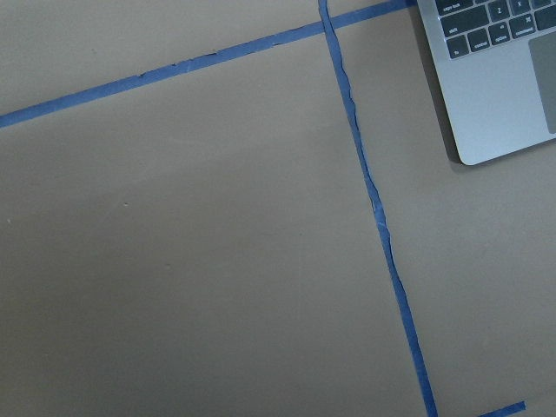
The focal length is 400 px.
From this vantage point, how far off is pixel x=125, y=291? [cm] Approximately 36.0 centimeters
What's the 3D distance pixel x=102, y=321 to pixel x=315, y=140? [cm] Approximately 25.0 centimeters
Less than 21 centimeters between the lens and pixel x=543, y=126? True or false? False
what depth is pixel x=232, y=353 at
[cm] Approximately 37.1 centimeters
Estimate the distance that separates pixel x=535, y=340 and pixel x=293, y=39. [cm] Approximately 36.1 centimeters
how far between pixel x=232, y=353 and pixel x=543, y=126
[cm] Approximately 34.9 centimeters
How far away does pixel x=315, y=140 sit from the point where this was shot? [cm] Approximately 35.6 centimeters
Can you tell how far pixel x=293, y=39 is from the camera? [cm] Approximately 34.7 centimeters
